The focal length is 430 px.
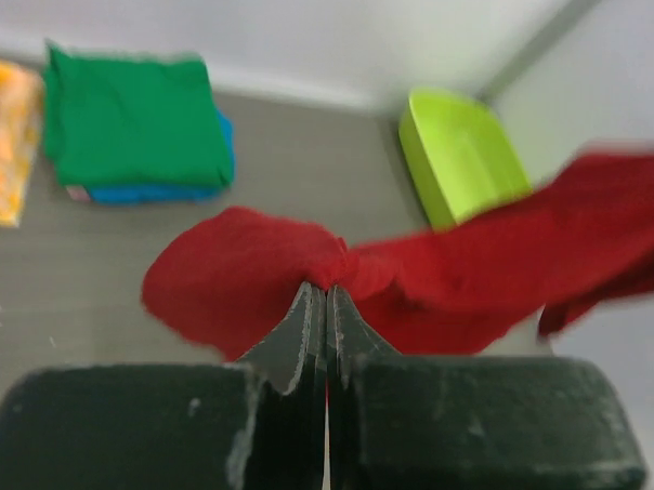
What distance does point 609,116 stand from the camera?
0.769 m

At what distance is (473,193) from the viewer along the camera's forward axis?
0.943 metres

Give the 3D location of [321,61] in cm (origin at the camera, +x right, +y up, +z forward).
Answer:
(-1.1, 33.7, 77.4)

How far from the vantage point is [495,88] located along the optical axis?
0.962 metres

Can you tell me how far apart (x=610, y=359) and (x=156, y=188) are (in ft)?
2.706

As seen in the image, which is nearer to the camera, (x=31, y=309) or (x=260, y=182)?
(x=31, y=309)

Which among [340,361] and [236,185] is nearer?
[340,361]

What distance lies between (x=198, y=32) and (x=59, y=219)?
357 mm

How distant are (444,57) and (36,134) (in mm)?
722

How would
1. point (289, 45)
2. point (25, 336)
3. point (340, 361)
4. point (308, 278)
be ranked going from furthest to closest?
point (289, 45)
point (25, 336)
point (308, 278)
point (340, 361)

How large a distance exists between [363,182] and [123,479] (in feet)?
2.545

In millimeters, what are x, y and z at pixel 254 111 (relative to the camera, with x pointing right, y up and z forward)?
(-127, 235, 749)

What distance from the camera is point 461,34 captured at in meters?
0.803

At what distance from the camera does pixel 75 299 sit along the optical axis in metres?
0.485

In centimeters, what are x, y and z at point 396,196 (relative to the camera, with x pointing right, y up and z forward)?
(13.4, 9.4, 81.4)

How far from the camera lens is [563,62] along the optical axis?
837 millimetres

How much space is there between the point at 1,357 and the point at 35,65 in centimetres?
41.7

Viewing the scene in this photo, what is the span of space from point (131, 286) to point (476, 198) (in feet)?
2.380

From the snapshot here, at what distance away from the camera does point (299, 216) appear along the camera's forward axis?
2.250 feet

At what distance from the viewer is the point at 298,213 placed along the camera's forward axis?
2.253 ft

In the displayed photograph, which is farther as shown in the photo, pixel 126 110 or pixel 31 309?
pixel 126 110

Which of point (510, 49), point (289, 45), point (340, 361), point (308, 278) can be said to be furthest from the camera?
point (510, 49)

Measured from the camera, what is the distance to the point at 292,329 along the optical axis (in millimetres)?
99
